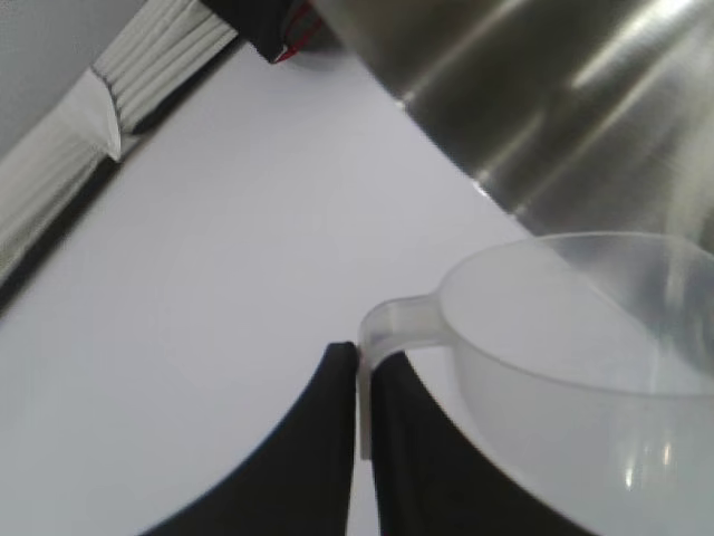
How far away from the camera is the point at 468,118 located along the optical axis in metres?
0.212

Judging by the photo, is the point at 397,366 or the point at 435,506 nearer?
the point at 435,506

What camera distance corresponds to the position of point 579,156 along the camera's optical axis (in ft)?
0.657

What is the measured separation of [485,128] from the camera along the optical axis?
212 millimetres

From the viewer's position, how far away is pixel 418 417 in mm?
90

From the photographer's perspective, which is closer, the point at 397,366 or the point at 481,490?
the point at 481,490

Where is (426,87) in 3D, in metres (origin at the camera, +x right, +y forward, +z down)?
(0.023, 0.212, -0.061)

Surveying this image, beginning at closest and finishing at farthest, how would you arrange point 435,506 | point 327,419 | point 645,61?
point 435,506 < point 327,419 < point 645,61

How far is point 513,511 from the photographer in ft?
0.215

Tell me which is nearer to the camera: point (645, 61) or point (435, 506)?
point (435, 506)

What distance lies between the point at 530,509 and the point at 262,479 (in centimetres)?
3.2

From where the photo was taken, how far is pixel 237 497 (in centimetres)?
6.8

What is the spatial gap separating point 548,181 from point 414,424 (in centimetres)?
14.1

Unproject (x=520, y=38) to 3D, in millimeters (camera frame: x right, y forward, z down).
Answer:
(53, 197, -73)

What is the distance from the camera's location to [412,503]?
0.067 metres

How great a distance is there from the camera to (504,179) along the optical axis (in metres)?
0.212

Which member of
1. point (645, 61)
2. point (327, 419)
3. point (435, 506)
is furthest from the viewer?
point (645, 61)

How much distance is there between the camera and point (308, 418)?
0.089 meters

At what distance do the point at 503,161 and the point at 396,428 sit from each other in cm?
14.6

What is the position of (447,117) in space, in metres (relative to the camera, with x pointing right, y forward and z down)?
(0.031, 0.214, -0.050)

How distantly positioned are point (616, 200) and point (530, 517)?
16.2cm

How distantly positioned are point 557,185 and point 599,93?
0.109 feet

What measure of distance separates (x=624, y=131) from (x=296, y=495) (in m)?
0.174
